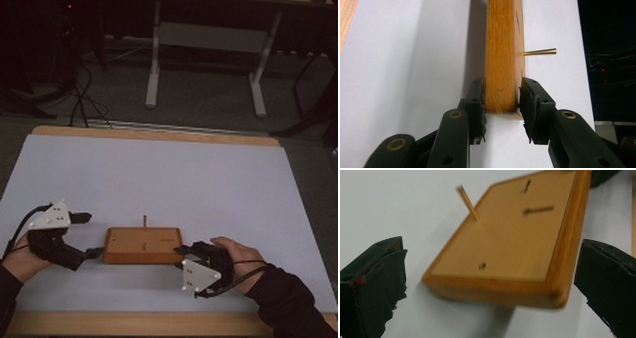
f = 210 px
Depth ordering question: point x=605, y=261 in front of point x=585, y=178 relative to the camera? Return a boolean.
true
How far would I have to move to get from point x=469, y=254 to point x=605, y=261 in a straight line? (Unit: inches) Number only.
4.5
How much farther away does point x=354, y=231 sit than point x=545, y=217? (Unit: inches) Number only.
2.1
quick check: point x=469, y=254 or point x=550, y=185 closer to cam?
point x=469, y=254
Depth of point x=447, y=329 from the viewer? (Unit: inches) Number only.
7.0
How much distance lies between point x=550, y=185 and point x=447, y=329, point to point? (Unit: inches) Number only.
6.5
